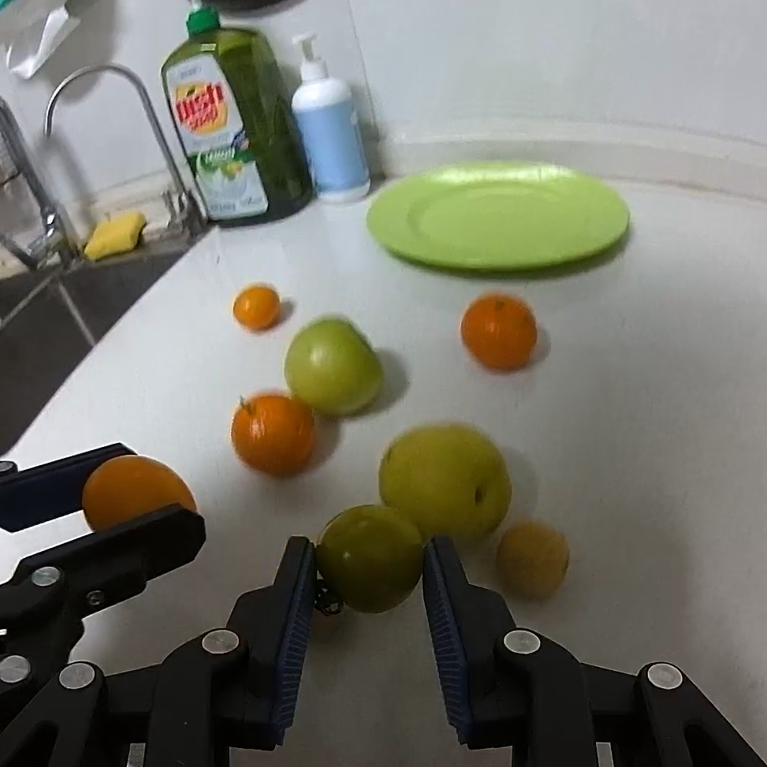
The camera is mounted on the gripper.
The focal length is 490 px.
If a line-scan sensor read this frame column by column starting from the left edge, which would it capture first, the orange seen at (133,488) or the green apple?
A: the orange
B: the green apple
A: the orange
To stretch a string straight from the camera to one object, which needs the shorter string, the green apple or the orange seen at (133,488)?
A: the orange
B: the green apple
A: the orange
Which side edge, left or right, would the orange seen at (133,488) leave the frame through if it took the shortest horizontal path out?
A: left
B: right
A: left
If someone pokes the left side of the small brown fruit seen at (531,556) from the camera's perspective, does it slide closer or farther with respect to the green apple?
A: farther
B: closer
A: farther
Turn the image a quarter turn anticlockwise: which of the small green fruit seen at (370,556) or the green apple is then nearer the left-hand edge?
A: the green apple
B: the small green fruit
A: the green apple
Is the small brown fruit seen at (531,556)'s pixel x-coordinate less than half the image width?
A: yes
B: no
B: no
